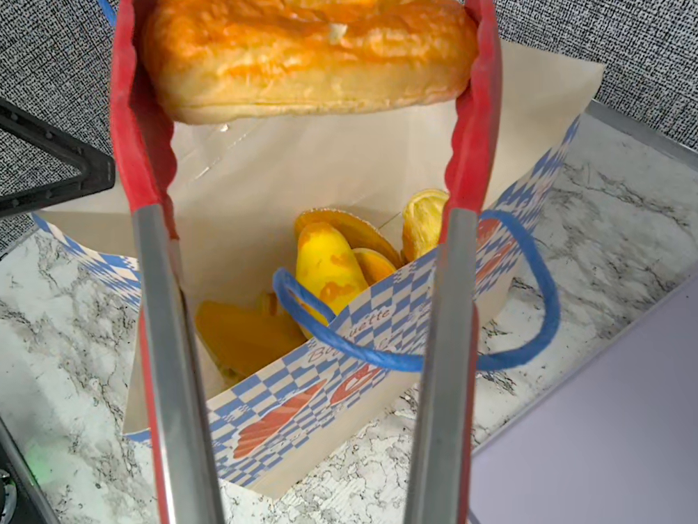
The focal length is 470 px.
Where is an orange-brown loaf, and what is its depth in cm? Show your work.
Location: (297, 19)
Endpoints: (150, 21), (452, 0)
Apparent size = √((452 − 150)² + (21 − 0)²) = 303 px
Actual size ≈ 7.5 cm
Depth = focal length × actual size ÷ apparent size = 470 × 7.5 ÷ 303 = 11.6 cm
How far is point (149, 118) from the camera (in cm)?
10.6
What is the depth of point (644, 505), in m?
0.386
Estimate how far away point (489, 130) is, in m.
0.102
